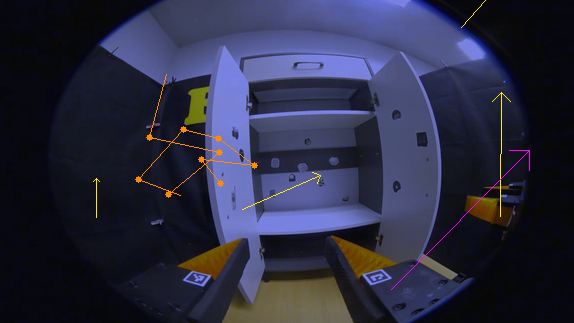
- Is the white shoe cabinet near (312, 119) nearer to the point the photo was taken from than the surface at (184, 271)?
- Nope
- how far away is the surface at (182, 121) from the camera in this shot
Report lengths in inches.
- 32.2 inches from the camera.
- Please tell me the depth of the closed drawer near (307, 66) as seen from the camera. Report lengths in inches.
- 20.2 inches from the camera.
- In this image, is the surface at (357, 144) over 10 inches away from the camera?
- Yep
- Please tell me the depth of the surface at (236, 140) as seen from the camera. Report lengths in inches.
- 16.2 inches.
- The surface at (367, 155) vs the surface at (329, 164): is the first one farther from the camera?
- Nope
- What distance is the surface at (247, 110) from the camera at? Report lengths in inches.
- Estimated at 21.2 inches.
